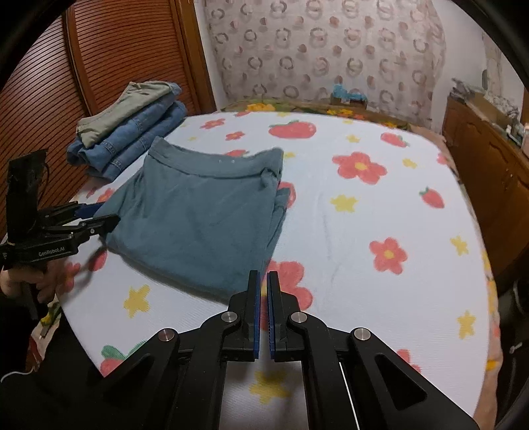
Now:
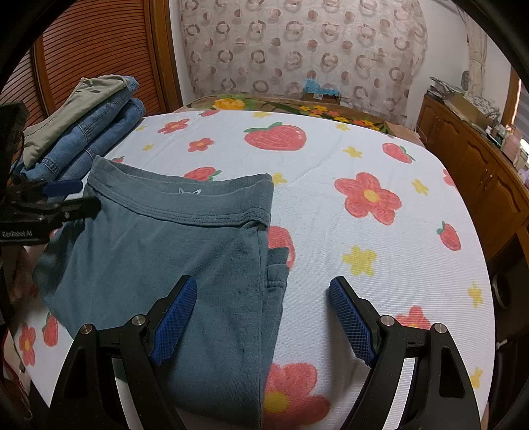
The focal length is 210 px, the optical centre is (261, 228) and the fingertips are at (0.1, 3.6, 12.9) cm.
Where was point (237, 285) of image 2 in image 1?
[254, 206]
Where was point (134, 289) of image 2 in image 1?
[184, 212]
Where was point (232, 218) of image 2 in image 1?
[254, 170]
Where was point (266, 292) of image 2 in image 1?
[273, 210]
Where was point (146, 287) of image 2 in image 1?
[193, 211]
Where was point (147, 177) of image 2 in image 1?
[194, 153]
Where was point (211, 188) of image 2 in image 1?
[241, 159]
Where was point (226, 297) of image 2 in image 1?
[246, 213]
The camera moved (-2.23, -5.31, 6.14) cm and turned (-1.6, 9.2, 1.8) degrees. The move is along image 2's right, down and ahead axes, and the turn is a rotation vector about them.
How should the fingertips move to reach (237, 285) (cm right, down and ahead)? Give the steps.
In image 1: (254, 206)
Lens distortion: small
With the camera's turn undone = (254, 206) rotated by (1.6, -9.2, -1.8) degrees = (219, 200)
Shift in y = 200 − 285 = -85 px
Pixels from centre = 200 − 228 = -28 px
Depth = (focal length × move down − pixels from centre × move ahead) ÷ shift = (210 × (-5.31) − (-28) × 6.14) ÷ (-85) = (-1115.1 − (-171.92)) ÷ (-85) = -943.18 ÷ (-85) = 11.1 cm
Right of the camera = (x − centre x) × depth ÷ focal length = (237 − 261) × 11.1 ÷ 210 = -1.3 cm
Down from the camera = (y − centre y) × depth ÷ focal length = (285 − 228) × 11.1 ÷ 210 = 3.0 cm
Offset = (right, down, depth) − fingertips = (-1.3, 3.0, 11.1) − (0.1, 3.6, 12.9) = (-1.4, -0.6, -1.8) cm
If I closed now, would that point be between the fingertips? yes
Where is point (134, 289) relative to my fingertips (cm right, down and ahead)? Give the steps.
In image 1: (184, 212)
Lens distortion: too large to triangulate
Depth by eye ≈ 11.3 cm
Right of the camera ≈ -8.2 cm
Down from the camera ≈ 3.9 cm
Offset = (right, down, depth) − fingertips = (-8.2, 3.9, 11.3) − (0.1, 3.6, 12.9) = (-8.3, 0.3, -1.6) cm
If I closed now, would that point be between the fingertips? no
